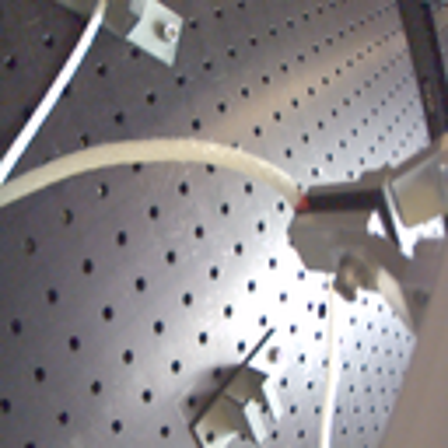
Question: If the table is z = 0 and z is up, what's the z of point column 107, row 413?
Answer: 0.0 cm.

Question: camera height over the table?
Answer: 21.2 cm.

